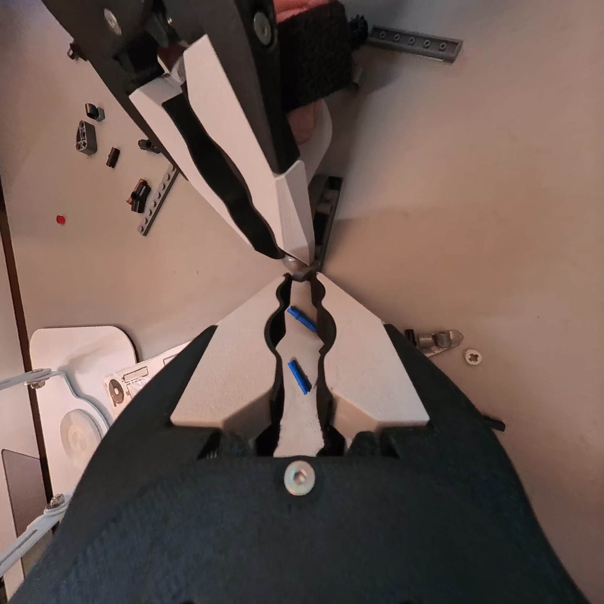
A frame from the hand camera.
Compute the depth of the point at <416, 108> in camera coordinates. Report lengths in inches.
Depth: 5.4 in.

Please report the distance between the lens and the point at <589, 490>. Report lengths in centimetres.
That's 12.6 cm.

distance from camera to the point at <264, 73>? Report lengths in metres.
I'd estimate 0.070 m.

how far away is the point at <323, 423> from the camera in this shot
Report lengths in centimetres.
It's roughly 16.7 cm from the lens.

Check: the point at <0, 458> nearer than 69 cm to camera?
yes

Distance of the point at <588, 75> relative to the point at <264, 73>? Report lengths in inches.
Estimated: 5.8 in.

